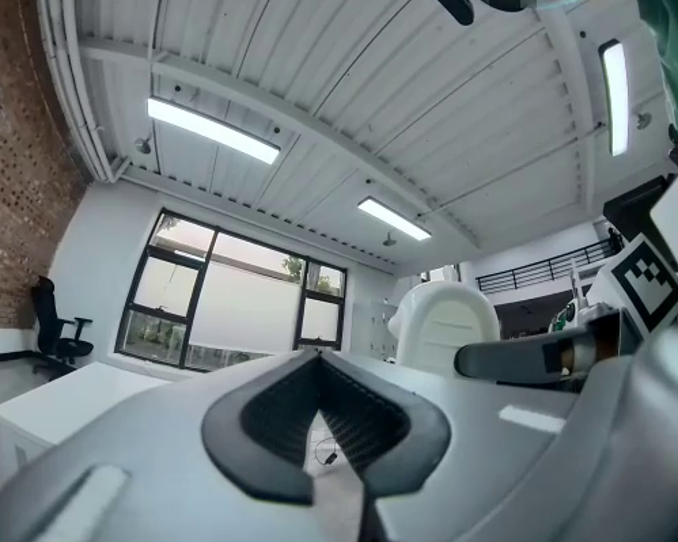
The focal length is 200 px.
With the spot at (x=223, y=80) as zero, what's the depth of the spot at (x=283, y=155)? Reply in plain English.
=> Around 92 centimetres, I think.
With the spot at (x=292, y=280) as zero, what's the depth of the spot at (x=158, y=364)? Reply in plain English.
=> Around -158 centimetres, I think.
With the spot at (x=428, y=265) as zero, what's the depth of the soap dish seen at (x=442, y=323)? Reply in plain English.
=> Around -392 centimetres, I think.
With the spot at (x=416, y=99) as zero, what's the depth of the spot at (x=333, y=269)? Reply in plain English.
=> Around 284 centimetres, I think.
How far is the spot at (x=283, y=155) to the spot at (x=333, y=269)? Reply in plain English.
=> About 256 centimetres, straight-line.
